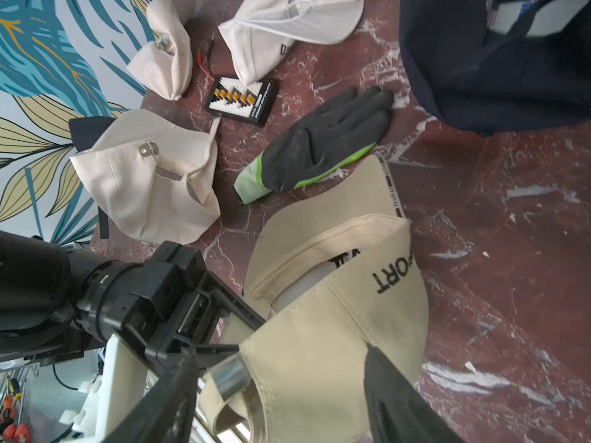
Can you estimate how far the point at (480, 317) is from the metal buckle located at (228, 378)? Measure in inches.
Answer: Estimated: 9.5 inches.
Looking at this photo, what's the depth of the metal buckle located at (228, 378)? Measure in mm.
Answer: It's roughly 139 millimetres from the lens.
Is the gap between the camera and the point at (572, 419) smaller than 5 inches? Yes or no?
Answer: No.
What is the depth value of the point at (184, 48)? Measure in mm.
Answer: Its depth is about 451 millimetres.
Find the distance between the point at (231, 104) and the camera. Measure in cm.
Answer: 43.0 centimetres from the camera.
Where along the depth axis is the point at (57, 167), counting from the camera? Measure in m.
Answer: Depth: 0.554 metres.
